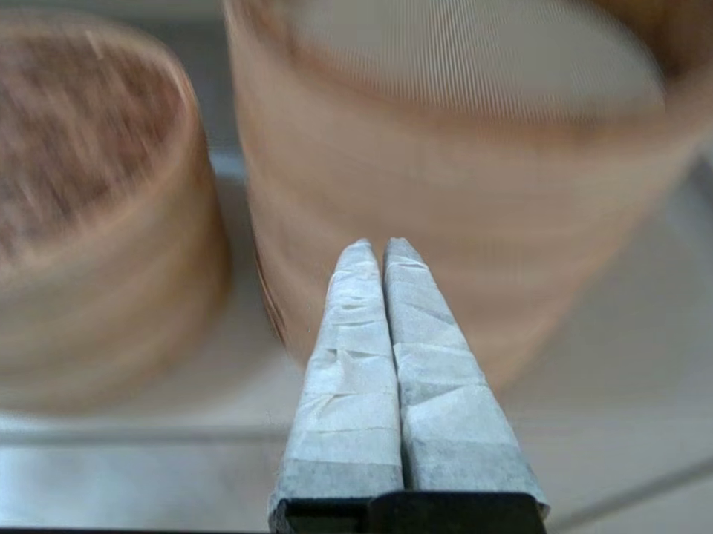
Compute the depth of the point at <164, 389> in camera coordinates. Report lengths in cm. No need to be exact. 40 cm from the camera.
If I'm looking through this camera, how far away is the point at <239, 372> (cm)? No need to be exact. About 41 cm.
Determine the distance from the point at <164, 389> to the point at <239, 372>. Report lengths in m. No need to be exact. ~0.06 m
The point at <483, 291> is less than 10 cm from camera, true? no
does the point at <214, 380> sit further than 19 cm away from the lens yes
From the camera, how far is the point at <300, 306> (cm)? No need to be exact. The point at <300, 306> sits about 34 cm away.
